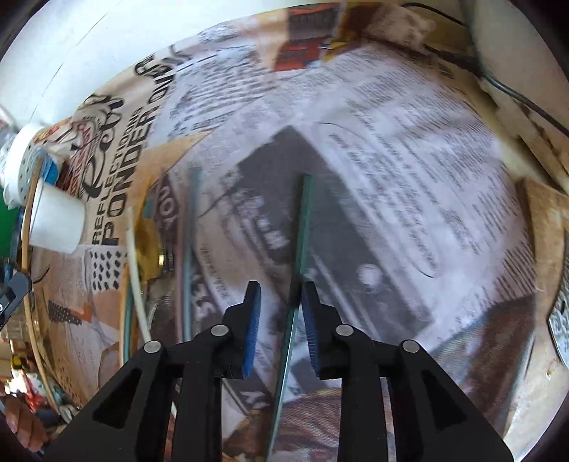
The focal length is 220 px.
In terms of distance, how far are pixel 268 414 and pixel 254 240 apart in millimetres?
121

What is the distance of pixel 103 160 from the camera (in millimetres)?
237

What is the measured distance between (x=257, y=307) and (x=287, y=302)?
0.027 m

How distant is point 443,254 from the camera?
0.107 m

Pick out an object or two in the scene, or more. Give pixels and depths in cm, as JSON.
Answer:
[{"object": "newspaper", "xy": [409, 178], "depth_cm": 12.3}, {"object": "green chopstick", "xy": [302, 227], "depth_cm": 13.3}]

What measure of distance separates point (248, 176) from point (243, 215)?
2.9 centimetres

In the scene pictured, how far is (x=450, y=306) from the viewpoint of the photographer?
3.87 inches

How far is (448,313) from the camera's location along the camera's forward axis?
0.320 ft

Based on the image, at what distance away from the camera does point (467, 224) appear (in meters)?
0.105

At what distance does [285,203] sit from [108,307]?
0.674 feet

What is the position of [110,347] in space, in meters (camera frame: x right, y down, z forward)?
(-0.177, 0.118, 0.157)

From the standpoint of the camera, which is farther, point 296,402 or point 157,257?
point 157,257

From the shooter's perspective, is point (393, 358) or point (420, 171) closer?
point (393, 358)

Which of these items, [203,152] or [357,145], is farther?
[203,152]

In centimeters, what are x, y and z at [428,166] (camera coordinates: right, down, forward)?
(10.4, -4.7, 12.1)

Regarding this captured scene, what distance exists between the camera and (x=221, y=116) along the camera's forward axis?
18.0 cm

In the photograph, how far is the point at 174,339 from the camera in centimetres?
14.0

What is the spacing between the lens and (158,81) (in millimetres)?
243
